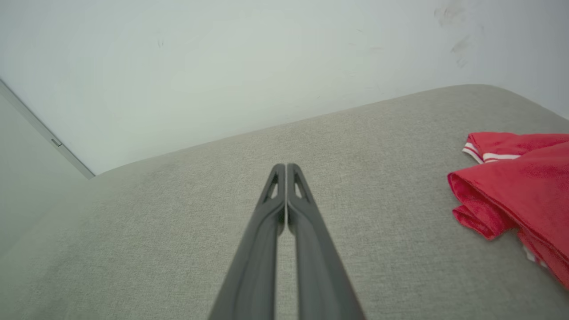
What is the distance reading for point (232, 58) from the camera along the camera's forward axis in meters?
0.611

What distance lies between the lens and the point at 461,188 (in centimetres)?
21.2

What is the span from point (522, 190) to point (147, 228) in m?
0.447

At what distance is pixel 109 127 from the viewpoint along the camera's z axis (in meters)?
0.788

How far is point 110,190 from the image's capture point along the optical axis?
19.76 inches

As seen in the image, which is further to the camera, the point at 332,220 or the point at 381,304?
the point at 332,220

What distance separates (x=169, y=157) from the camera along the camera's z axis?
22.11 inches

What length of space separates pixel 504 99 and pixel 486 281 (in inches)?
13.45

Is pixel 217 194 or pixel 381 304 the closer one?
pixel 381 304

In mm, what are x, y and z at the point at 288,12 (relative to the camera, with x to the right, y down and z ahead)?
(12, -361, 537)

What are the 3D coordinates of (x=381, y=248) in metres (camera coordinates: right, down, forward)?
(0.094, 0.088, 0.208)

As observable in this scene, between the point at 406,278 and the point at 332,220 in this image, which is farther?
the point at 332,220

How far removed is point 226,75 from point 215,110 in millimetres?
123

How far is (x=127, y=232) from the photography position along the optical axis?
1.113 feet

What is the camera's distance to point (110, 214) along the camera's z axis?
40.3 cm

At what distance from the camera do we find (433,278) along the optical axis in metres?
0.178

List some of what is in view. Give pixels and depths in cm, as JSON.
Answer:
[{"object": "garment", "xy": [519, 186], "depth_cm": 17.3}]

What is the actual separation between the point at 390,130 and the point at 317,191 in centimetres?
16.8
